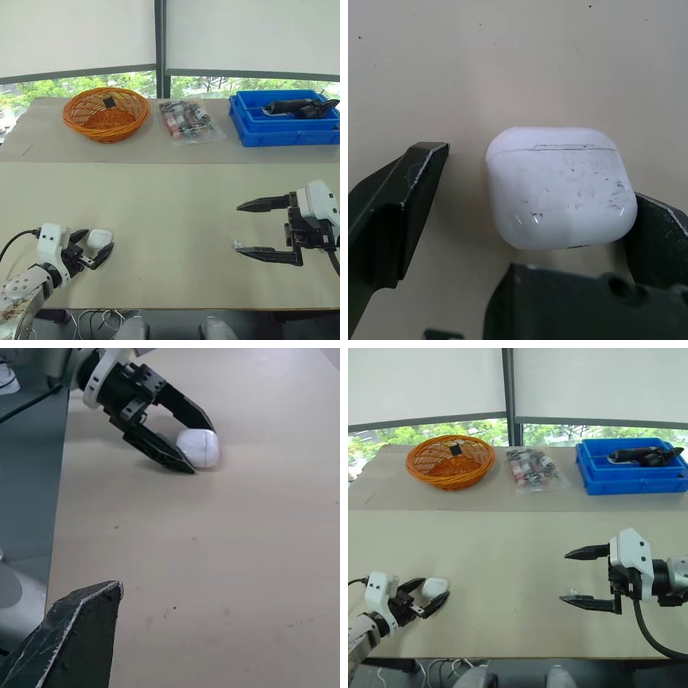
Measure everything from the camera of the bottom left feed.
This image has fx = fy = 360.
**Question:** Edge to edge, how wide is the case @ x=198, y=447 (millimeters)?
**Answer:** about 39 mm

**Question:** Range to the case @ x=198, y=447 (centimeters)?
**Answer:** about 34.9 cm

